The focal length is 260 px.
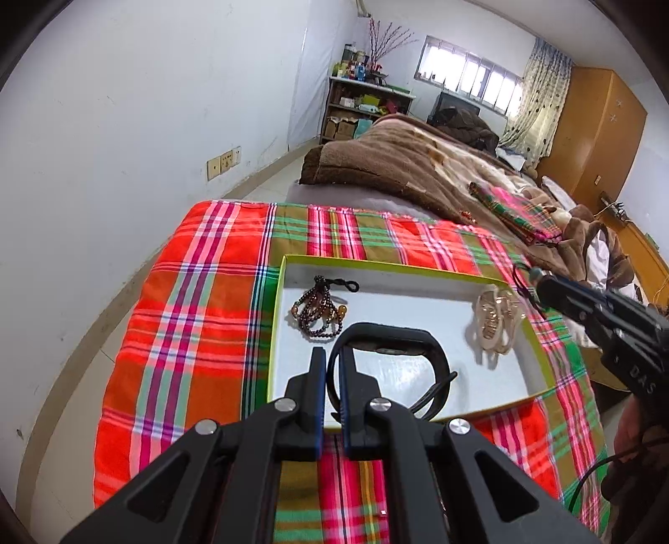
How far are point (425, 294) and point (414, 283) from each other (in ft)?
0.067

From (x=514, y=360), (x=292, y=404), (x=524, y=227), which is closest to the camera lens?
(x=292, y=404)

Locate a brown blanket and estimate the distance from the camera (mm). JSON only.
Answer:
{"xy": [418, 168], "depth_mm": 529}

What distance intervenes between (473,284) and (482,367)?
0.101 metres

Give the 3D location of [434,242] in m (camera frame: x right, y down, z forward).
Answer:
(0.150, -0.066, 0.345)

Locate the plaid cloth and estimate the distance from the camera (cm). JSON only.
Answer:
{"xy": [201, 310], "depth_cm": 21.0}

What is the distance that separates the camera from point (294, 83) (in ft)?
3.930

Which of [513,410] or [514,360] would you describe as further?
[514,360]

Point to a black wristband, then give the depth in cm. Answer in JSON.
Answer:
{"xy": [389, 339], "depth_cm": 12.5}

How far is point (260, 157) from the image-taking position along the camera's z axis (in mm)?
1277

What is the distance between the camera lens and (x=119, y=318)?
2.165 ft

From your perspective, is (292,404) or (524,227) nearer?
(292,404)

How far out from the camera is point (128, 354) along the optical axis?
16.2cm

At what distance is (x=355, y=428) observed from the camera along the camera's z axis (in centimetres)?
7.0

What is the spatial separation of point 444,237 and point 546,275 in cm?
25.8

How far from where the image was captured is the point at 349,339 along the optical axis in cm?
12.4

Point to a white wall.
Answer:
[126, 126]

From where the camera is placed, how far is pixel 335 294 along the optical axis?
251 millimetres

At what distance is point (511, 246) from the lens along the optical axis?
1.351 ft

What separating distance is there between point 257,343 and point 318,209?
21.6cm

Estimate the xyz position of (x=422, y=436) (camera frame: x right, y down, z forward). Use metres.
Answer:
(0.028, 0.045, 0.066)
